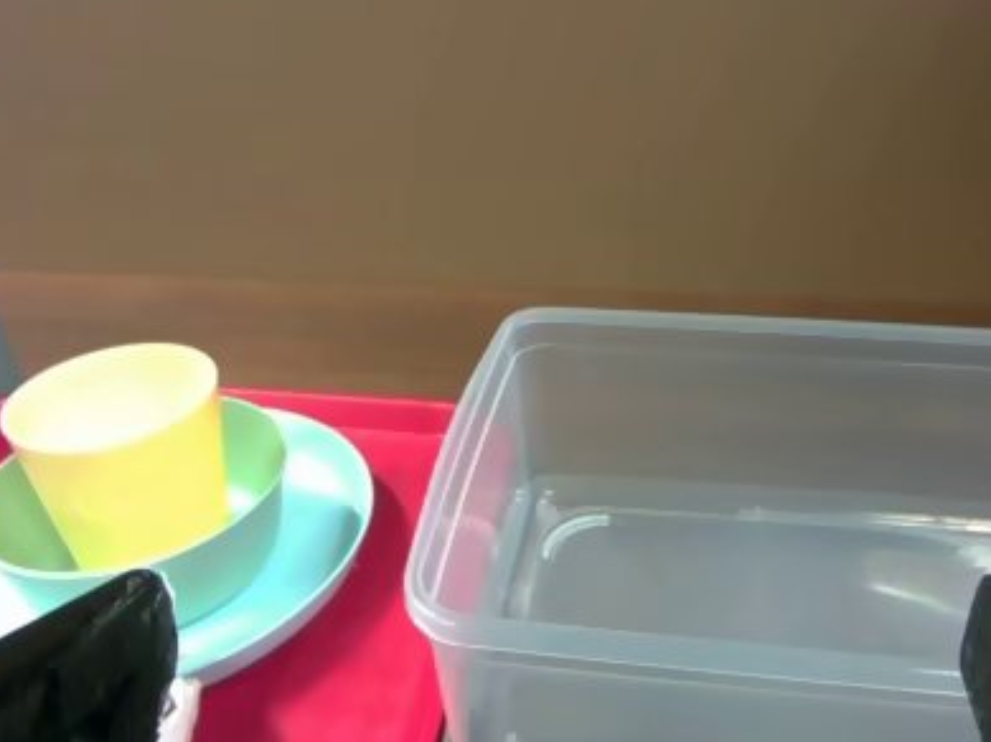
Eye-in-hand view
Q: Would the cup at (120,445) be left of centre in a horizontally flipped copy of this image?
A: no
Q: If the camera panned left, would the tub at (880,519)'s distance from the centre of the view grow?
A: yes
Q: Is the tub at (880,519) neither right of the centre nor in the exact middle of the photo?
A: no
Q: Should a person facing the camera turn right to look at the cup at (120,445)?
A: yes
